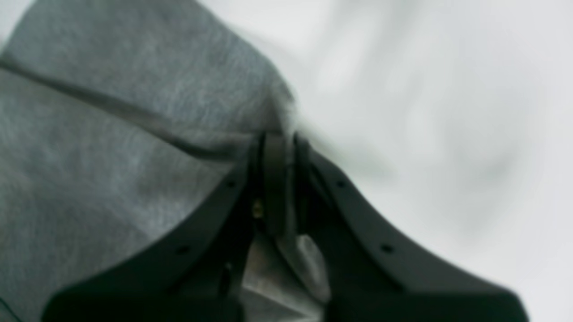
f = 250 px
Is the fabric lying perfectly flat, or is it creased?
The fabric is creased, with folds running across it.
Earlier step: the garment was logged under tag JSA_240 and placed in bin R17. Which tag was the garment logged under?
JSA_240
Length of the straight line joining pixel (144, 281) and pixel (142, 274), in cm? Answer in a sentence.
As the crow flies, pixel (144, 281) to pixel (142, 274) is 0.2 cm.
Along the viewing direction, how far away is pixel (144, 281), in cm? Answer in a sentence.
In camera coordinates, pixel (144, 281) has a depth of 4.9 cm.
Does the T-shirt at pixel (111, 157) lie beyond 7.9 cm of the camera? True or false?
True
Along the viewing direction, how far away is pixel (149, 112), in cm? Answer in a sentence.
From the viewpoint of this photo, pixel (149, 112) is 12.8 cm away.
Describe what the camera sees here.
A close, blurry view shows grey fabric with creases on the left, against a plain white surface. Dark gripper fingers reach in from the bottom and meet at the edge of the fabric.
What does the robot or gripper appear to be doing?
Handling a piece of cloth
